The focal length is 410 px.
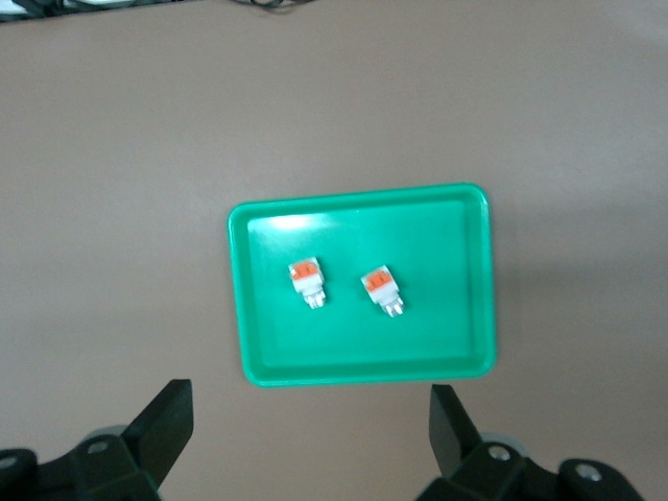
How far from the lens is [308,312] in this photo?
1.846ft

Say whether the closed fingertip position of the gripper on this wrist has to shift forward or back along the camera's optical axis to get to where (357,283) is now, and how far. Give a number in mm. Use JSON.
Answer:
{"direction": "forward", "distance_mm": 390}

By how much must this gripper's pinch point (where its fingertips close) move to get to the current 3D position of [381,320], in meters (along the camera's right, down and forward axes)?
(0.071, 0.028, 0.393)

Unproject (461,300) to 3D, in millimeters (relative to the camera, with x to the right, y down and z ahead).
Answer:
(168, 61, 547)

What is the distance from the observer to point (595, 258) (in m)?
0.530

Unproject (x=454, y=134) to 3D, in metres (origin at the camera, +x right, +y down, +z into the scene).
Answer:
(0.152, -0.157, 0.524)

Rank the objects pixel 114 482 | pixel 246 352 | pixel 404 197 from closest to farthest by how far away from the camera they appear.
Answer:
pixel 114 482
pixel 404 197
pixel 246 352

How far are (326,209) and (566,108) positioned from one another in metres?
0.333

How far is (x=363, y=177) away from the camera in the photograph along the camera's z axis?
1.765ft

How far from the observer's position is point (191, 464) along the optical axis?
0.596 m

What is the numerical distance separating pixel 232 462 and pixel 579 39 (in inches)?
29.21

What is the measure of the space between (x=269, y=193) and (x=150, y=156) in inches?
6.81

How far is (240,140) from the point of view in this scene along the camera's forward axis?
0.542 meters

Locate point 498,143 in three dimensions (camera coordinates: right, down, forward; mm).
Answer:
(209, -144, 522)

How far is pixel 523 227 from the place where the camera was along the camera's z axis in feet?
1.743

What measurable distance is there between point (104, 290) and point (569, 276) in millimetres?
644

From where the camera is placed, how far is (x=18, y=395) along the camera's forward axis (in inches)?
23.67

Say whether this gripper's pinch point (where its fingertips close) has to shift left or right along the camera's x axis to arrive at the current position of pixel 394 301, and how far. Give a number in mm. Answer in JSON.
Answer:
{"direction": "right", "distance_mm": 84}

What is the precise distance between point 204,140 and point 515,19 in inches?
16.94

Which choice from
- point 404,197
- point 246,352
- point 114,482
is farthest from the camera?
point 246,352

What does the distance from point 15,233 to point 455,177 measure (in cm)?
62.3

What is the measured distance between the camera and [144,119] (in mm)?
547

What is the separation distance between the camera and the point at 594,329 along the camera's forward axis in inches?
21.26

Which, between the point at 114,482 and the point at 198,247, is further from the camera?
the point at 198,247

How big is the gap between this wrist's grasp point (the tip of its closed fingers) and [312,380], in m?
0.402
